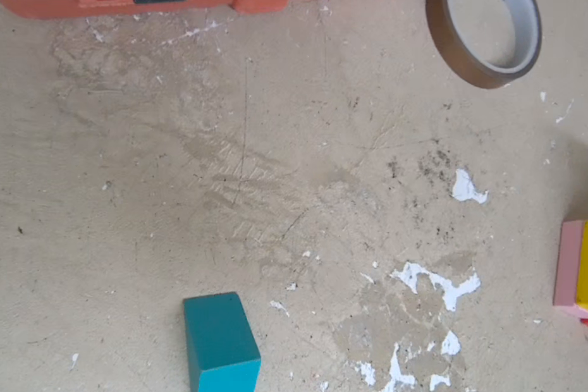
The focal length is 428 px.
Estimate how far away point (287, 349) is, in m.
0.23
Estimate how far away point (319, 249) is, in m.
0.24
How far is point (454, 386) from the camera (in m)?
0.27
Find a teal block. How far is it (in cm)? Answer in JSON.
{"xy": [221, 359], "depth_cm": 19.4}
